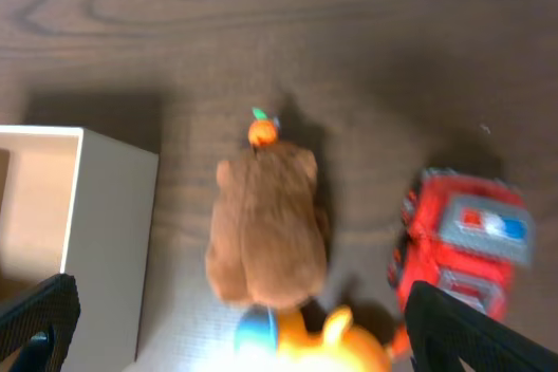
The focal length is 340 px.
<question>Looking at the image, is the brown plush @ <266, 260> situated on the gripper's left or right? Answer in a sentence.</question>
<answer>I'd say right.</answer>
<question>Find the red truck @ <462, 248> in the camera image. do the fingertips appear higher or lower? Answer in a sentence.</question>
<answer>In the camera image, the fingertips appear lower than the red truck @ <462, 248>.</answer>
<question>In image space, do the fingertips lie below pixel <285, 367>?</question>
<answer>No.</answer>
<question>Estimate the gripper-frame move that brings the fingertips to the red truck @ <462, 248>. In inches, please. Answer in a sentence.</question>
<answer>In the gripper's frame, the offset from the fingertips to the red truck @ <462, 248> is 4.8 inches right, 1.6 inches down and 3.2 inches forward.</answer>
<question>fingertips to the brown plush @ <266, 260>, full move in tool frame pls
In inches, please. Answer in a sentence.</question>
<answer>It's 0.7 inches right, 2.3 inches down and 3.8 inches forward in the gripper's frame.</answer>
